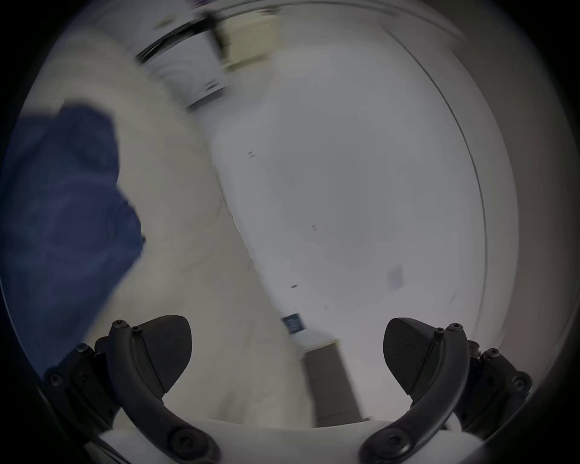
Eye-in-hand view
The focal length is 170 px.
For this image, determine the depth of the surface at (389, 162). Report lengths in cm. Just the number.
115.4
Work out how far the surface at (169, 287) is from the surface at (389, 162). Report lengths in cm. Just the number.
152.9
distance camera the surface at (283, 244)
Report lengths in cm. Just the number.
118.0
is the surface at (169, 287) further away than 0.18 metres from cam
yes
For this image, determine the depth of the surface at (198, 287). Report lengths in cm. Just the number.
45.1
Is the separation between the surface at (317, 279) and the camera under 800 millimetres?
no
